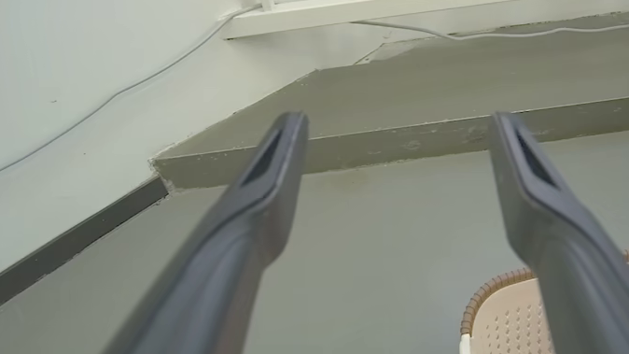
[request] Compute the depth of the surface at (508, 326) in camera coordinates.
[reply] The surface at (508, 326) sits about 47.6 centimeters away.
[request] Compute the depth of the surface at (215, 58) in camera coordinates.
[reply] The surface at (215, 58) sits about 82.7 centimeters away.
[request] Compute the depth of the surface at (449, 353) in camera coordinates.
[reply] The surface at (449, 353) sits about 55.5 centimeters away.
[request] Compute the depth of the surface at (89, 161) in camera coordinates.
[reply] The surface at (89, 161) sits about 78.0 centimeters away.
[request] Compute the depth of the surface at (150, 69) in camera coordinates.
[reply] The surface at (150, 69) sits about 76.5 centimeters away.
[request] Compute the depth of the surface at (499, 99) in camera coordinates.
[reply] The surface at (499, 99) sits about 76.4 centimeters away.
